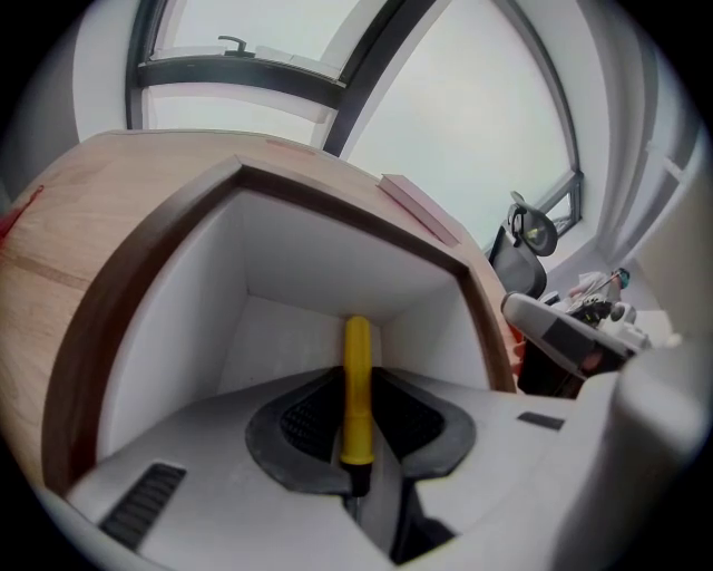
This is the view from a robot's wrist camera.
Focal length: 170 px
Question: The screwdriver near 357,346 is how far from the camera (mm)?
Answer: 105 millimeters

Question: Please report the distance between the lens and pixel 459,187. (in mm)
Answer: 850 millimeters

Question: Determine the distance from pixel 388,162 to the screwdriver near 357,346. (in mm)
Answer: 899 millimeters

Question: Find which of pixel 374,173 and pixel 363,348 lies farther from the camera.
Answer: Pixel 374,173

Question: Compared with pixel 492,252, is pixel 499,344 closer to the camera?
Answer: Yes

